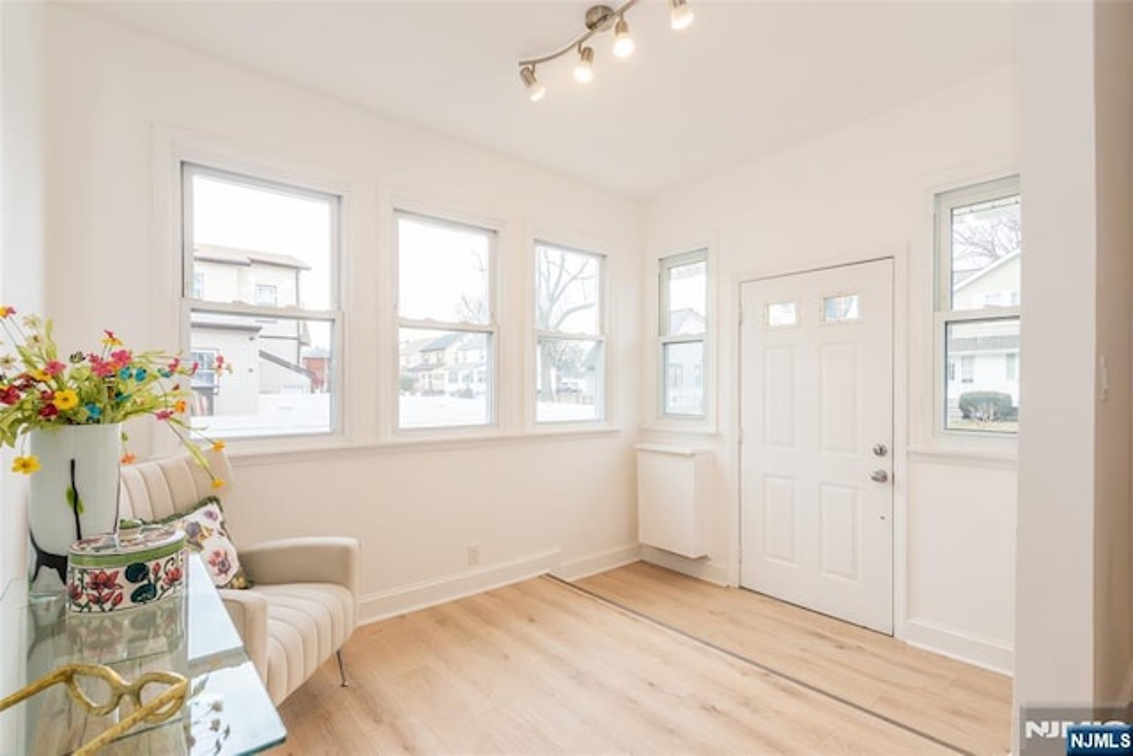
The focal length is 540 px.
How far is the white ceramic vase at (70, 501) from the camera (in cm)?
125.0
